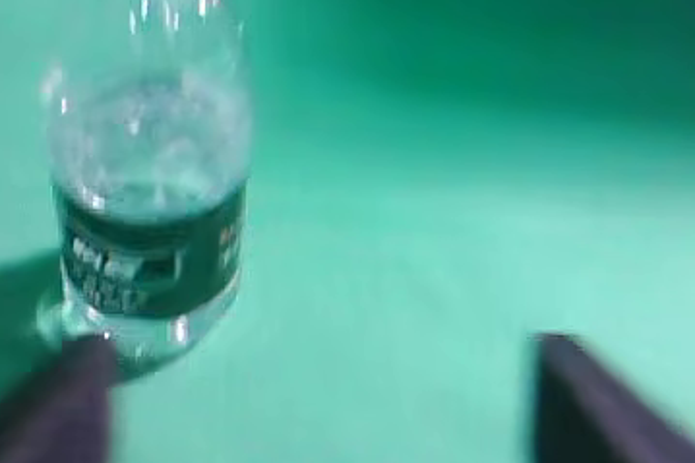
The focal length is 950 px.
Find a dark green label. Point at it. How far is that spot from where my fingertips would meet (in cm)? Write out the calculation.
Where the fingertips would meet: pixel (327, 405), depth ≈ 12.0 cm
Dark green label: pixel (130, 268), depth ≈ 27.8 cm
Ahead = object depth − fingertip depth = 27.8 − 12.0 = 15.8 cm
Right of the fingertips ≈ -5.4 cm
Down from the fingertips ≈ 0.1 cm
Total distance = √(ahead² + right² + down²) = √(15.8² + (-5.4)² + 0.1²) = 16.7 cm
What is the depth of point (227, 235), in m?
0.288
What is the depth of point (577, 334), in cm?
35.8
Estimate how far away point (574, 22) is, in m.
0.497
